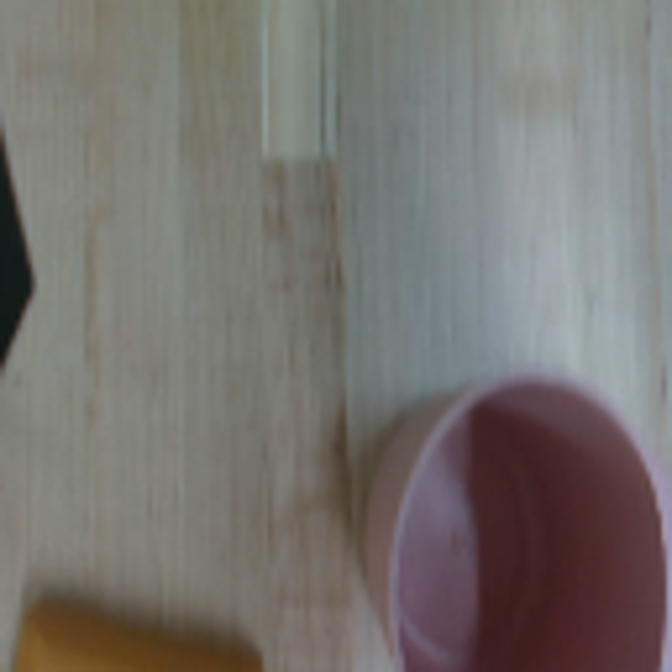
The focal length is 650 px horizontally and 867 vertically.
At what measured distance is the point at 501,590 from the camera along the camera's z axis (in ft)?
0.847

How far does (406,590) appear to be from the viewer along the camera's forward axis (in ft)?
0.852

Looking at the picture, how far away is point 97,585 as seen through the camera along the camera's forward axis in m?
0.266

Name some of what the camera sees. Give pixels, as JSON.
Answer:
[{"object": "cup", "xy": [527, 538]}]

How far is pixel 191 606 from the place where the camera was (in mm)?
267

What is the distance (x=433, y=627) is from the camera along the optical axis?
0.258 m

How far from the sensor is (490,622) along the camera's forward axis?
0.845 feet

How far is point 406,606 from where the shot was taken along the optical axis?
25.9 centimetres
